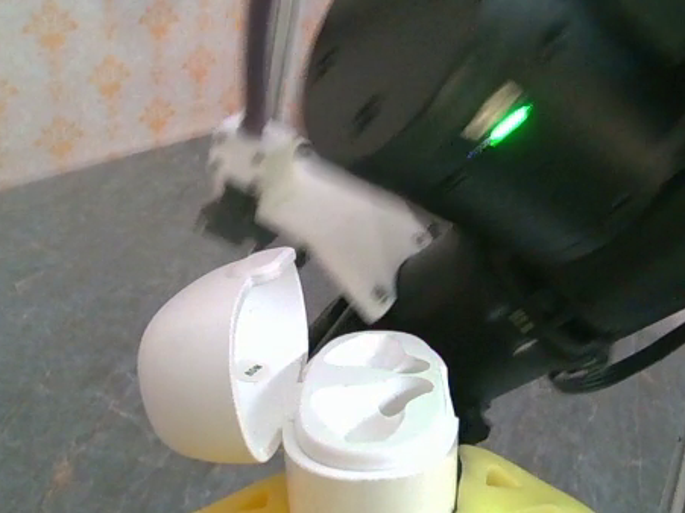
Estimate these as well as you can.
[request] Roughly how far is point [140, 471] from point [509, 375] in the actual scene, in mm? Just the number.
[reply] 323
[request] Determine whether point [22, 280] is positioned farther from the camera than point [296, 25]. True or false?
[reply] False
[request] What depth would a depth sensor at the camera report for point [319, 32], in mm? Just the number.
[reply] 136
